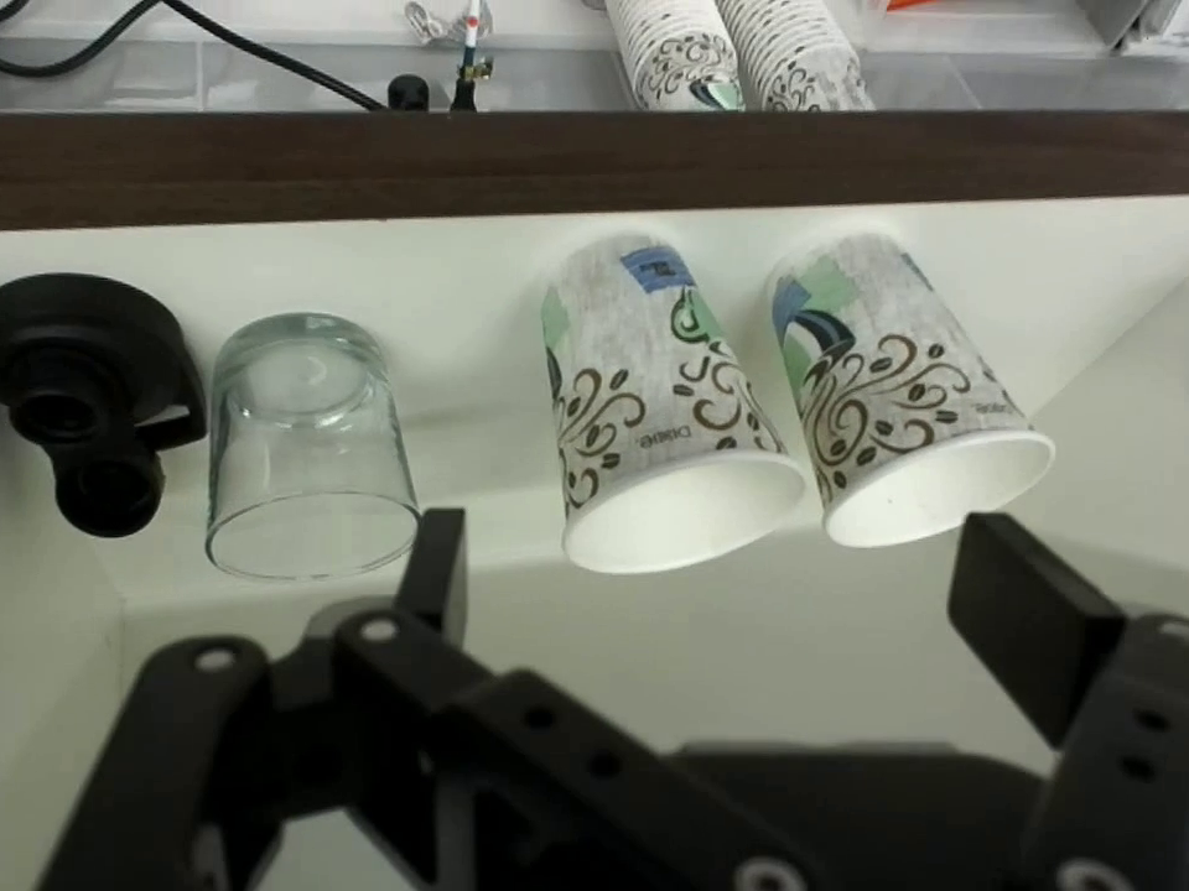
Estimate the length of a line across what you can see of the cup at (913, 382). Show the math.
True size: about 12.7 cm
Edge pixels: (875, 234), (950, 527)
Size in the image = sqrt((950 - 875)^2 + (527 - 234)^2) = 302 px
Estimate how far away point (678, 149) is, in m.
0.366
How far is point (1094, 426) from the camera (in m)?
0.537
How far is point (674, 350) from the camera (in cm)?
31.2
